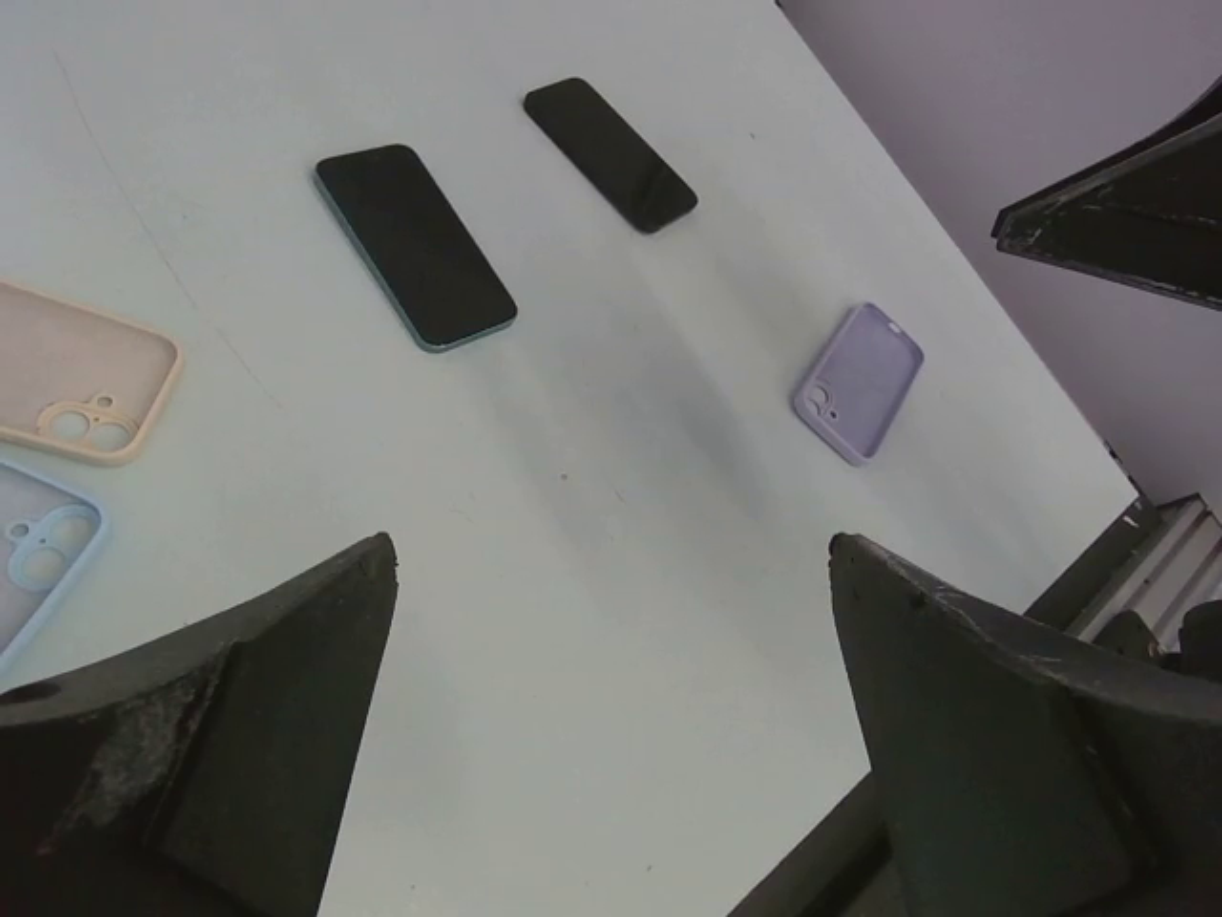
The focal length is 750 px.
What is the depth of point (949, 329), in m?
0.677
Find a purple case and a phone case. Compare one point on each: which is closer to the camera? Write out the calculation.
Purple case: pixel (854, 390), depth ~ 58.8 cm
Phone case: pixel (86, 377), depth ~ 36.4 cm
Depths: 36.4 < 58.8
Closer to the camera: phone case
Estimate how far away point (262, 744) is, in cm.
9.5
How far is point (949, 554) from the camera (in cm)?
55.6
